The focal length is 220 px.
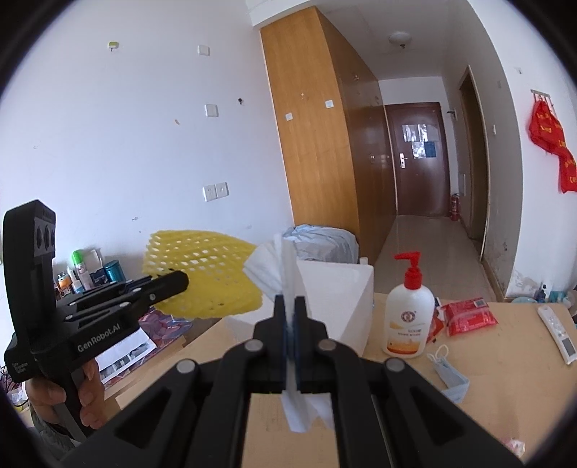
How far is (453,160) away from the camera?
9.110 ft

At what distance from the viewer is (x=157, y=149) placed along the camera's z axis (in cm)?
90.5

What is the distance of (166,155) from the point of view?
0.96 m

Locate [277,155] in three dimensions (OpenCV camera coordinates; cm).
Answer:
(-9.8, -73.3, 170.4)

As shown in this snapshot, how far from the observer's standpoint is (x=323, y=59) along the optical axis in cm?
123.3

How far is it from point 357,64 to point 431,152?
2069 mm

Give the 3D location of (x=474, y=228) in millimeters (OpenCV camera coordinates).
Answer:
(2421, -216, 2129)

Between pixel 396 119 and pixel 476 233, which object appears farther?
pixel 396 119

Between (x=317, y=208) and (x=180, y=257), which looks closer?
(x=180, y=257)

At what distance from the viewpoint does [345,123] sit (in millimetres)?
1392

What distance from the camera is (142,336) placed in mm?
473

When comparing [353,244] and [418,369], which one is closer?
[418,369]

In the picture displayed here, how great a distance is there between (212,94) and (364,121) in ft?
4.72

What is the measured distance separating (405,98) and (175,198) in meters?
3.91

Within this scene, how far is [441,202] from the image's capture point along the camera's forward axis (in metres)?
3.17

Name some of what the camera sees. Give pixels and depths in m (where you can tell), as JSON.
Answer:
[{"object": "white tissue", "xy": [284, 273]}, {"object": "wooden table", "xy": [486, 388]}, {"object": "lotion bottle", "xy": [407, 317], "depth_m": 0.286}]

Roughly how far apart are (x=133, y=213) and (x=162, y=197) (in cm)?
18.3

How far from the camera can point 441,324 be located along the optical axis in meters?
0.34
